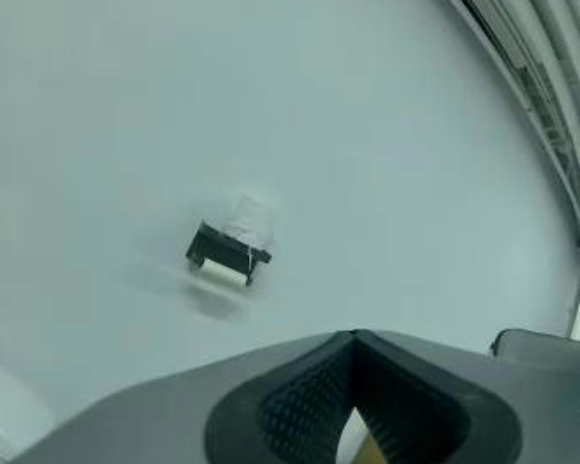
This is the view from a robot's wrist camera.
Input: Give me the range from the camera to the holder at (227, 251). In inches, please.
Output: 22.2 inches
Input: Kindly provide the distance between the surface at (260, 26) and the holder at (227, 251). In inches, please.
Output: 23.8 inches
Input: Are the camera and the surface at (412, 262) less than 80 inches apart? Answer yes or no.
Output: yes
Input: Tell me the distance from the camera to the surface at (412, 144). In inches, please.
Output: 33.9 inches
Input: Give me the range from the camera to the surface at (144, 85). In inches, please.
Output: 21.1 inches
